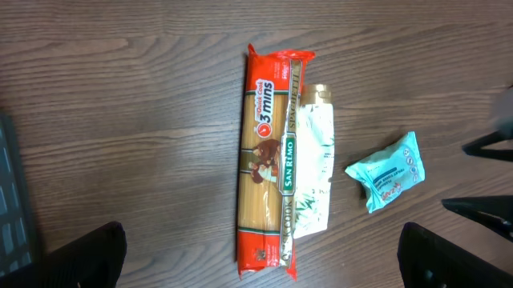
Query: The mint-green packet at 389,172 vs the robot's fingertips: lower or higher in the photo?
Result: higher
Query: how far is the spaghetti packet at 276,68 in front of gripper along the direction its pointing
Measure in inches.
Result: 10.7 in
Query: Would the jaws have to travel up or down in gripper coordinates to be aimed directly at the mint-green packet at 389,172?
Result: down
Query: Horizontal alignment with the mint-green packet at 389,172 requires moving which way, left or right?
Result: right
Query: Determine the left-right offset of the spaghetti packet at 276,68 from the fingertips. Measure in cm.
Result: 2.5 cm right
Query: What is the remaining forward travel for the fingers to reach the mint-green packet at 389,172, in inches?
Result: 10.5 in
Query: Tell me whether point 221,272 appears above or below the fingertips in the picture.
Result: below
